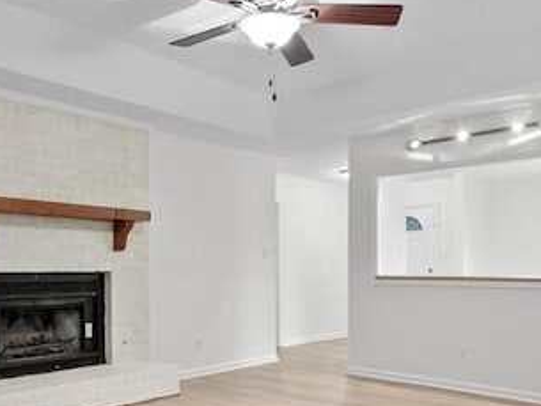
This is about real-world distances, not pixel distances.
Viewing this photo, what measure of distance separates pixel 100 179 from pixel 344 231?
17.0 ft

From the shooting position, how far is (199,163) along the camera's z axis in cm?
598

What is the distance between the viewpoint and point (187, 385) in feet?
16.9

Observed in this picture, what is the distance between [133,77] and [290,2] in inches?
85.4

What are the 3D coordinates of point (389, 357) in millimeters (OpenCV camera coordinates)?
(1214, 1589, 5435)

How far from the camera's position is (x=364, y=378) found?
5499mm

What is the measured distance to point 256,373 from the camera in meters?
5.81

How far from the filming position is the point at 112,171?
5.11 m

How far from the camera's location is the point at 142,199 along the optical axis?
533 centimetres

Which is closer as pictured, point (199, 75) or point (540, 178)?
point (199, 75)

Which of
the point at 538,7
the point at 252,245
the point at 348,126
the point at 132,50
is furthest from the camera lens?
the point at 252,245

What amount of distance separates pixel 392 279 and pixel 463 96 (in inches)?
75.2

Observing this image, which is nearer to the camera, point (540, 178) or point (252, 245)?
point (252, 245)

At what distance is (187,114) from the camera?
5.14 m

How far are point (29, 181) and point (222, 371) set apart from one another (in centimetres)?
286

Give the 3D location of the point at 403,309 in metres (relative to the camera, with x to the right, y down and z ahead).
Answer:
(1.34, 1.09, 5.42)

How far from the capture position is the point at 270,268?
264 inches

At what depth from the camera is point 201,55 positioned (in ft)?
15.8

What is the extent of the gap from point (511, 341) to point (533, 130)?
1833 millimetres

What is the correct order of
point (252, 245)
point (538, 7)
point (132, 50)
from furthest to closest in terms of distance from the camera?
point (252, 245)
point (132, 50)
point (538, 7)

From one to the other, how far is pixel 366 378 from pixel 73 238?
3.21 metres

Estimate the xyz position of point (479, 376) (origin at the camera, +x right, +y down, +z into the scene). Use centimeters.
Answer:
(190, 159, 482)

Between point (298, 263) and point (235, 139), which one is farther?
point (298, 263)
